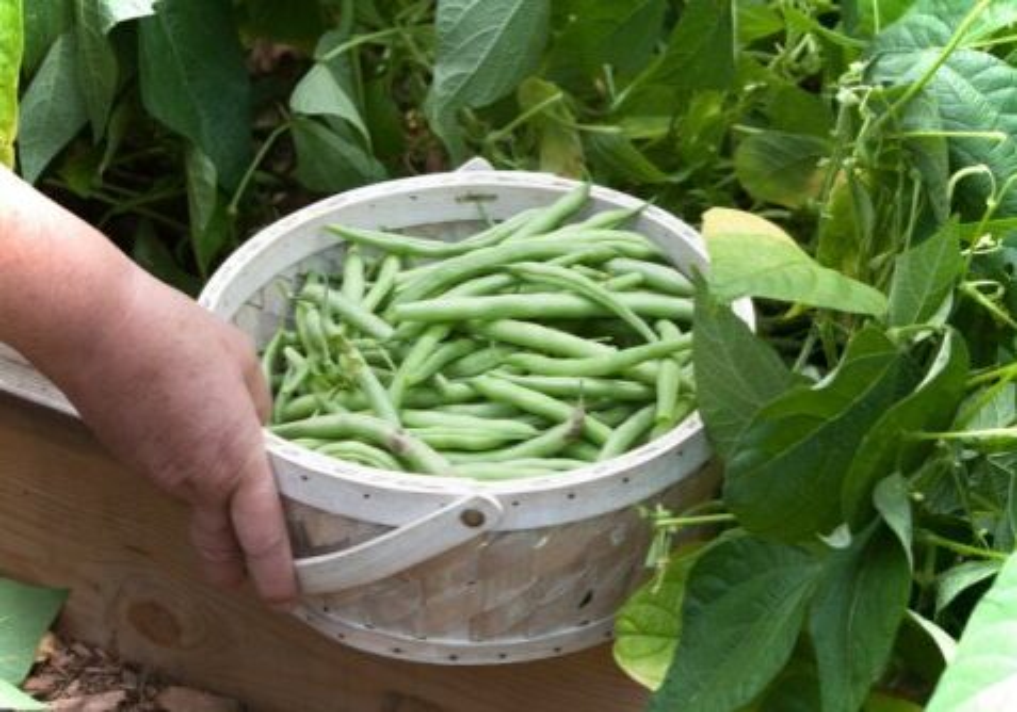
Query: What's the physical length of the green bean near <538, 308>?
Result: 15 centimetres.
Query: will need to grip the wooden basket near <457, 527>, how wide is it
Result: 24 centimetres.
